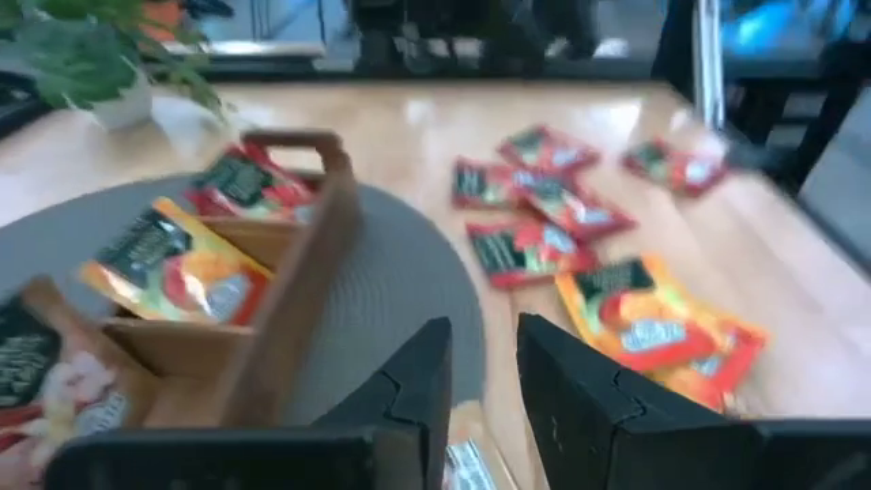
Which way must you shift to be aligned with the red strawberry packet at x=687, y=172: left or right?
Right

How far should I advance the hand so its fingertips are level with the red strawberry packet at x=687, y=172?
27.8 centimeters

